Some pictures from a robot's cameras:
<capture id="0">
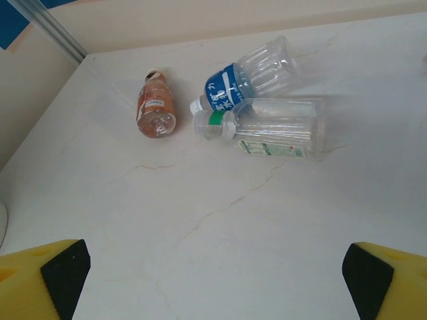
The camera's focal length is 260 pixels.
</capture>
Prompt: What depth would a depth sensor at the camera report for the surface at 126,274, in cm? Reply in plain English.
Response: The depth is 32.6 centimeters.

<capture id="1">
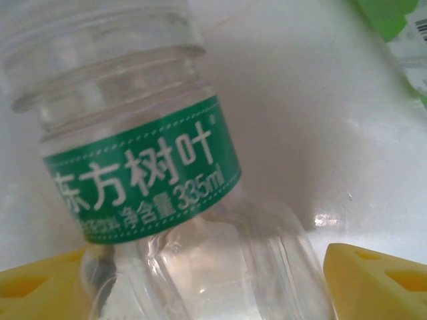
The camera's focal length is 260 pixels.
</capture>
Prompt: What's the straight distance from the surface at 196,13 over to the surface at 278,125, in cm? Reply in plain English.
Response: Close to 4.5 centimeters.

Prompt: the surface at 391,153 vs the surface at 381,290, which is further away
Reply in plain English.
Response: The surface at 391,153, it's more distant.

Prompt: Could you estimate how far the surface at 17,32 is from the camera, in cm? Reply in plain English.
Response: The camera is 7.9 centimeters from the surface at 17,32.

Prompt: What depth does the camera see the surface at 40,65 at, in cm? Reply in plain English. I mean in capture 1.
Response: Looks like 8.0 centimeters.

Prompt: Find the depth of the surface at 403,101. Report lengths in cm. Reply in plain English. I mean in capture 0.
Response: It's 29.0 centimeters away.

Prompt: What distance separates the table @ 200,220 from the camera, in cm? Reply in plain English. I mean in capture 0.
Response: It's 32.2 centimeters away.

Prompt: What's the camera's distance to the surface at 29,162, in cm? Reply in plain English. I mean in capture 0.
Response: Depth: 56.4 centimeters.

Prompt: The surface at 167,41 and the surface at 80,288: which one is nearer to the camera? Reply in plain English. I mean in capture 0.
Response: Going with the surface at 80,288.

